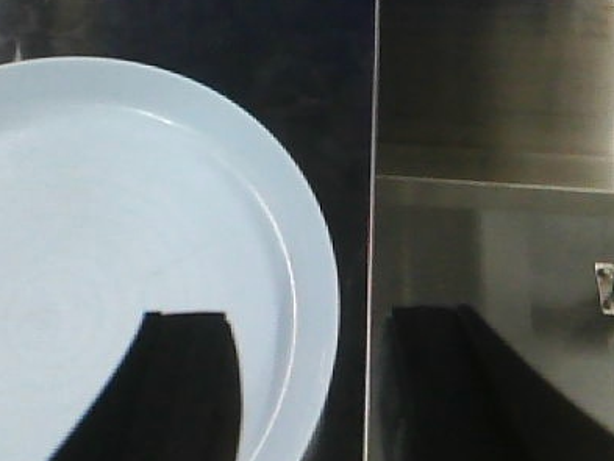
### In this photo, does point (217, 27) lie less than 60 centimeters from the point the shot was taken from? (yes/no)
yes

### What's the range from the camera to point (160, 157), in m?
The camera is 0.28 meters from point (160, 157).

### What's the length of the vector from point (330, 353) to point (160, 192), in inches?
Approximately 3 inches.

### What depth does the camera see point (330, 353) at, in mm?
Point (330, 353) sits about 245 millimeters away.

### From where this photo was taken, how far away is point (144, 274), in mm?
It's roughly 263 millimeters from the lens.

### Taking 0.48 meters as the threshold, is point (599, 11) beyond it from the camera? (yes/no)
yes

